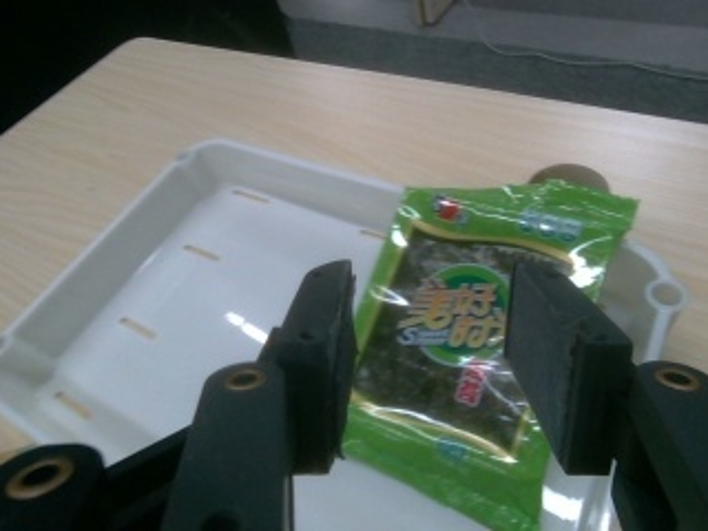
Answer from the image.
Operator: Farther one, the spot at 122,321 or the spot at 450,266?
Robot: spot at 122,321
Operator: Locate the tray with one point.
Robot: 138,332
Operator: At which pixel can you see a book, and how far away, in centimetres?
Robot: not in view
